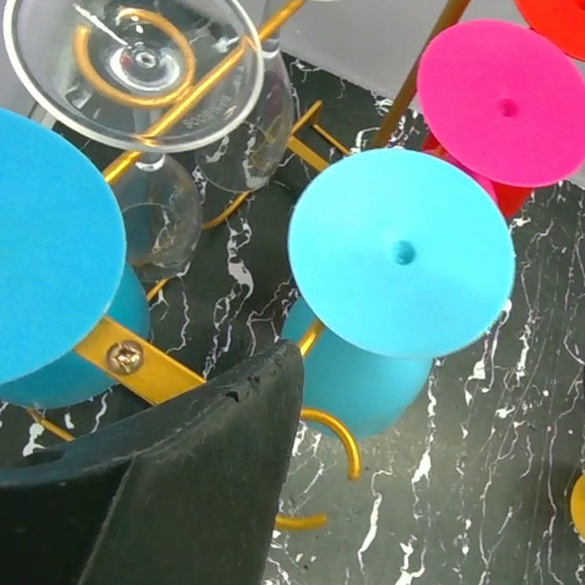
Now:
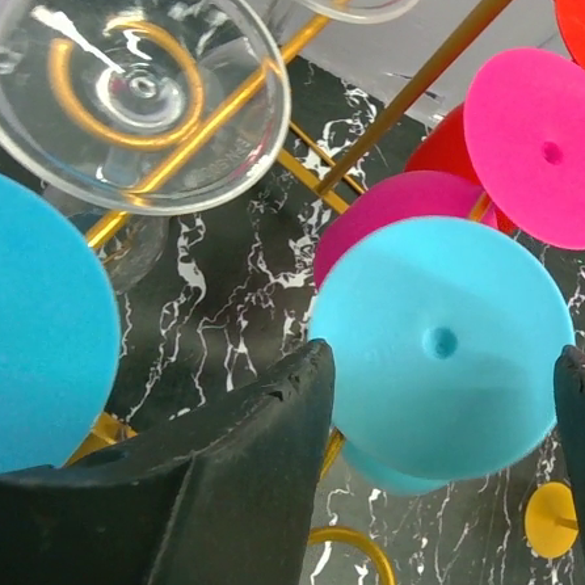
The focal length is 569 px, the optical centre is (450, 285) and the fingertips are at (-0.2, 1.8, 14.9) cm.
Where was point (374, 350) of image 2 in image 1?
[341, 257]
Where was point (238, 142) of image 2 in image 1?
[222, 99]
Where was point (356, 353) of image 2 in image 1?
[324, 266]
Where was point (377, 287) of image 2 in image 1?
[340, 207]
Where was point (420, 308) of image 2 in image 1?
[380, 225]
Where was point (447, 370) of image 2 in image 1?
[410, 274]
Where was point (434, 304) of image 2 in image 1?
[393, 221]
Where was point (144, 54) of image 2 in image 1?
[147, 35]
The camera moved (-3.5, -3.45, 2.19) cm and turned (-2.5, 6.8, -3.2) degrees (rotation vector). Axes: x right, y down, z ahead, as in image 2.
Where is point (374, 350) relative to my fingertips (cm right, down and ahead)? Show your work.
Same point in image 1: (341, 257)
Lens distortion: small
With the camera's turn undone = (341, 257) rotated by (2.5, -6.8, 3.2) degrees = (271, 223)
Shift in y = 223 − 350 = -127 px
Pixels from centre = 223 − 285 = -62 px
Depth = (focal length × move down − pixels from centre × move ahead) ÷ shift = (569 × (-3.45) − (-62) × 2.19) ÷ (-127) = (-1963.05 − (-135.78)) ÷ (-127) = -1827.27 ÷ (-127) = 14.4 cm
Right of the camera = (x − centre x) × depth ÷ focal length = (374 − 450) × 14.4 ÷ 569 = -1.9 cm
Down from the camera = (y − centre y) × depth ÷ focal length = (350 − 285) × 14.4 ÷ 569 = 1.6 cm
Offset = (right, down, depth) − fingertips = (-1.9, 1.6, 14.4) − (-0.2, 1.8, 14.9) = (-1.7, -0.2, -0.5) cm
Is that point where the fingertips would close? yes
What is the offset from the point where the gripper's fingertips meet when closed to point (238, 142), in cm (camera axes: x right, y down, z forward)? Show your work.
Same point in image 1: (222, 99)
Lens distortion: small
With the camera's turn undone = (222, 99) rotated by (2.5, -6.8, 3.2) degrees = (147, 44)
Shift in y = 44 − 142 = -98 px
Pixels from centre = 44 − 285 = -241 px
Depth = (focal length × move down − pixels from centre × move ahead) ÷ shift = (569 × (-3.45) − (-241) × 2.19) ÷ (-98) = (-1963.05 − (-527.79)) ÷ (-98) = -1435.26 ÷ (-98) = 14.6 cm
Right of the camera = (x − centre x) × depth ÷ focal length = (238 − 450) × 14.6 ÷ 569 = -5.4 cm
Down from the camera = (y − centre y) × depth ÷ focal length = (142 − 285) × 14.6 ÷ 569 = -3.7 cm
Offset = (right, down, depth) − fingertips = (-5.4, -3.7, 14.6) − (-0.2, 1.8, 14.9) = (-5.2, -5.5, -0.3) cm
Is that point where the fingertips would close? no
